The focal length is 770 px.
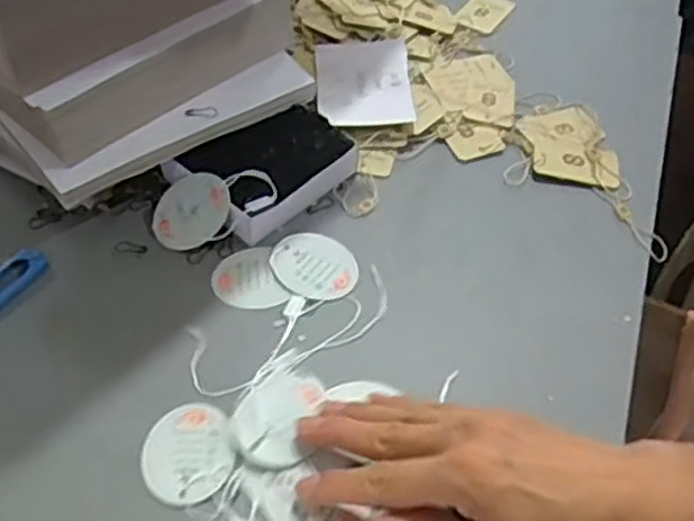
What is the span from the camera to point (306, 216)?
0.536 m

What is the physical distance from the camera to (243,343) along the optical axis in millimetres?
465

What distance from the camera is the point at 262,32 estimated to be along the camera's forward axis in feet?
1.803

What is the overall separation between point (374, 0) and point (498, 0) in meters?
0.129

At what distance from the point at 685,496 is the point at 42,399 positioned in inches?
13.20

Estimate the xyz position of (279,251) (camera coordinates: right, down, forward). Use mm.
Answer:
(-45, -6, 509)

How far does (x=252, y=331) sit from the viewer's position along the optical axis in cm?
46.9

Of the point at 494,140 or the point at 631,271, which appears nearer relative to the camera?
the point at 631,271

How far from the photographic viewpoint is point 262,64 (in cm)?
56.4

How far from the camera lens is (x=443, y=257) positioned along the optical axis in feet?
1.712

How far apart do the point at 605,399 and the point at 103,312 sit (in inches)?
12.07

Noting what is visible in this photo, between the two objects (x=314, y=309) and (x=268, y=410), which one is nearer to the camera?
(x=268, y=410)

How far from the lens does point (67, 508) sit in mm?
397

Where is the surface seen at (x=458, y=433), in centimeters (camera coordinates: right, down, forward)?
(5.4, 8.3, 37.0)

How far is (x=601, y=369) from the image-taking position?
0.464 meters

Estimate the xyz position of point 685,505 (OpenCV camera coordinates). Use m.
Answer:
(0.147, 0.106, 0.331)

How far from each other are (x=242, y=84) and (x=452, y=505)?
0.333 metres

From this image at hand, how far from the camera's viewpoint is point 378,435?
0.392m

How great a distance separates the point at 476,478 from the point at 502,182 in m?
0.272

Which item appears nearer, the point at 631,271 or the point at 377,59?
the point at 631,271

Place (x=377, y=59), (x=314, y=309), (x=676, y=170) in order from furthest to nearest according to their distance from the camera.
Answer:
(x=676, y=170), (x=377, y=59), (x=314, y=309)

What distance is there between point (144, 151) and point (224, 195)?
0.197 ft

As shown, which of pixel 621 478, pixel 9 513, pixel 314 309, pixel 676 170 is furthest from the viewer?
pixel 676 170
